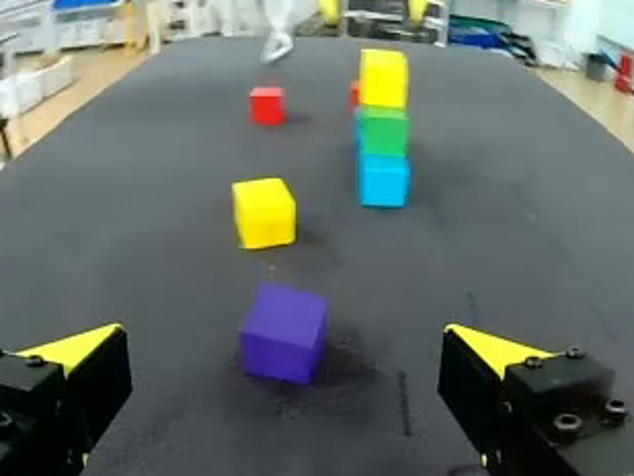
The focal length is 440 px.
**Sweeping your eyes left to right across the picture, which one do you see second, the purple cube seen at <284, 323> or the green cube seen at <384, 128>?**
the green cube

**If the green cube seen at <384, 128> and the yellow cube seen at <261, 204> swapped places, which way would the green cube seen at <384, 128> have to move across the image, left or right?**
left

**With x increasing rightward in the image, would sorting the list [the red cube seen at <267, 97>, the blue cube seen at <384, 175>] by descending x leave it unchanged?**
no

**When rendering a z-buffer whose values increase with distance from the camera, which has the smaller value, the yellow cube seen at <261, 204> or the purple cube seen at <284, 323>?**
the purple cube

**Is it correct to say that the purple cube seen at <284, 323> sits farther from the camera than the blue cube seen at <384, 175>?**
no

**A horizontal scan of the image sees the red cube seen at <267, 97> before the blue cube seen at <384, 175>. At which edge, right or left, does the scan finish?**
right

